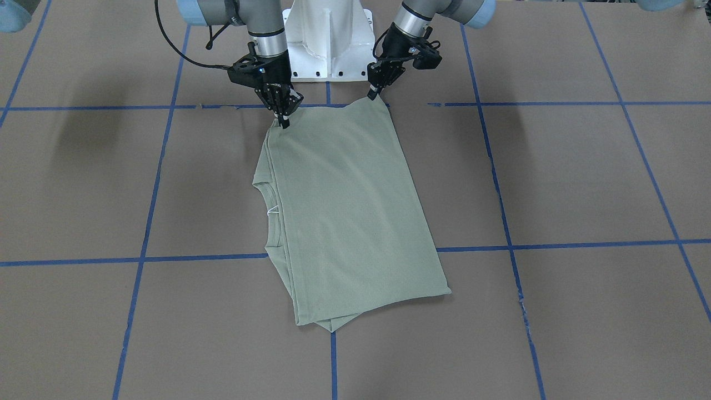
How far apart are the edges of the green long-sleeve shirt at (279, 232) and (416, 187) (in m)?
0.331
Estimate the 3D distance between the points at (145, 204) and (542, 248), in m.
0.897
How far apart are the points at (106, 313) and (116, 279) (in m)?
0.068
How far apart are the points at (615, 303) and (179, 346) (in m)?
0.899
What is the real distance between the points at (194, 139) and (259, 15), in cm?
35.6
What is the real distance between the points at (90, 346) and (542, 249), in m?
0.948
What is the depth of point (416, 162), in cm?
94.1
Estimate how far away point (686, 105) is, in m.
1.064
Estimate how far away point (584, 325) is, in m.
0.791
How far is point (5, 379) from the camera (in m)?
0.702
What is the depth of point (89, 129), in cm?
93.6
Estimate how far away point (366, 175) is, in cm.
90.0
